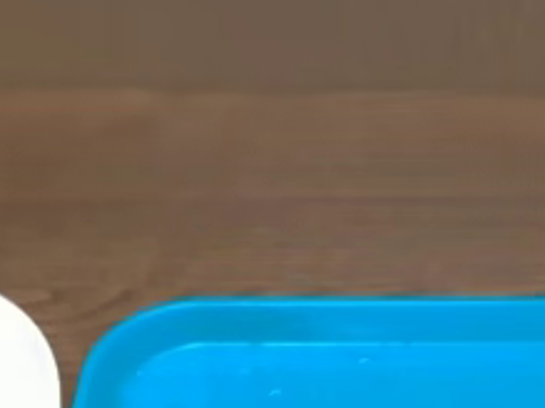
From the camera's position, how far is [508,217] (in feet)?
1.50

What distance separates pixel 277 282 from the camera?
0.40m

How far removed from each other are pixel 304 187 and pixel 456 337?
15.3 cm

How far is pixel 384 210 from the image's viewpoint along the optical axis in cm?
46.4

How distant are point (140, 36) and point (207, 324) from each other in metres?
0.30

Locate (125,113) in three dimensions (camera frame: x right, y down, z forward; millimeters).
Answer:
(-101, -63, 565)

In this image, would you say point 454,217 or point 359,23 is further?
point 359,23

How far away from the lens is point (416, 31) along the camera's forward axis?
59.9 cm

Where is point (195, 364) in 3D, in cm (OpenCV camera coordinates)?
(-3.2, 6.8, 34.8)

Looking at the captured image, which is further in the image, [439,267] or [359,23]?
[359,23]

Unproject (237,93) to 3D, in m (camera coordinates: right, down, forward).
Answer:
(-0.025, -0.082, 0.599)

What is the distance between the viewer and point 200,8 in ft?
1.92

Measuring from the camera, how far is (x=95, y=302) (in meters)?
0.39

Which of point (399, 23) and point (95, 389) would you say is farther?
point (399, 23)

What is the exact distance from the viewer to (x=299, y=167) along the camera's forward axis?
19.80 inches

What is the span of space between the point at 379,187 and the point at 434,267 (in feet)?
0.28

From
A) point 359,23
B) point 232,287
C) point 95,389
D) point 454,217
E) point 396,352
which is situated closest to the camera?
point 95,389

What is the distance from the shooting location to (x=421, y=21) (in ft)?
1.95

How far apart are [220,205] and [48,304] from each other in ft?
0.40

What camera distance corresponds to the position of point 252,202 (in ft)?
1.53

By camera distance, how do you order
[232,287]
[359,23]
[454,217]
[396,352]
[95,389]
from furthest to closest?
[359,23], [454,217], [232,287], [396,352], [95,389]

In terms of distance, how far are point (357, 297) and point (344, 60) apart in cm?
26.5

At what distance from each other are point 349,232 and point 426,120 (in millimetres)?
161
